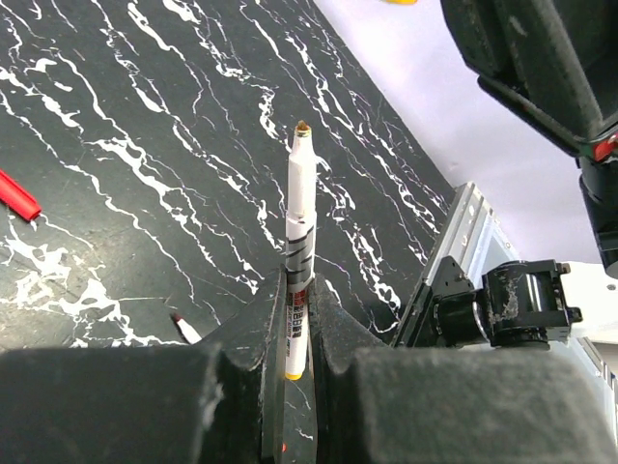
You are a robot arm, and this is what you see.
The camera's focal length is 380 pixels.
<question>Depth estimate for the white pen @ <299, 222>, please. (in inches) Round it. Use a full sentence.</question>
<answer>The camera depth at the white pen @ <299, 222> is 5 inches.</answer>
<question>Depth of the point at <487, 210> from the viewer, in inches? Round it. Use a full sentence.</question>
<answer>The range from the camera to the point at <487, 210> is 26 inches.</answer>
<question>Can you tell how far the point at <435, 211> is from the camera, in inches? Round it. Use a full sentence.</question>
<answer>The point at <435, 211> is at a depth of 22 inches.</answer>
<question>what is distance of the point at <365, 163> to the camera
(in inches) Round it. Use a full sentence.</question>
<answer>The picture puts the point at <365, 163> at a depth of 19 inches.</answer>
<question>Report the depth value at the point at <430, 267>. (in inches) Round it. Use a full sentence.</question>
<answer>From the look of it, the point at <430, 267> is 20 inches from the camera.</answer>
